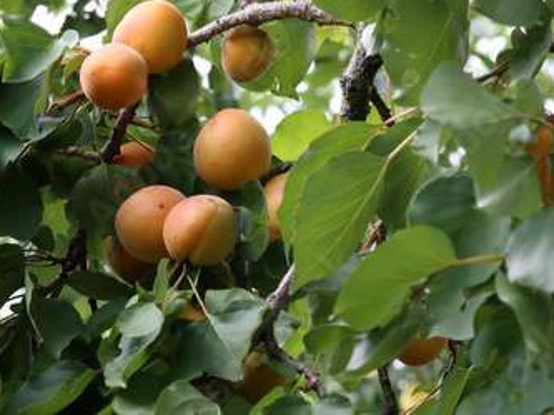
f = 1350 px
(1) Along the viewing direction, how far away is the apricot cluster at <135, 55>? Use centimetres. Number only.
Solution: 77.4
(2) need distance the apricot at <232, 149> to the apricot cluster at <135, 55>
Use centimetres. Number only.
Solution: 8.4
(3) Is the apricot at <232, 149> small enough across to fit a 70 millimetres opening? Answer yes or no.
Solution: Yes.
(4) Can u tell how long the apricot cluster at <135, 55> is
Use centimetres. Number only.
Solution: 7.4
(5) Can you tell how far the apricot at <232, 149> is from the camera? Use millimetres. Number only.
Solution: 807
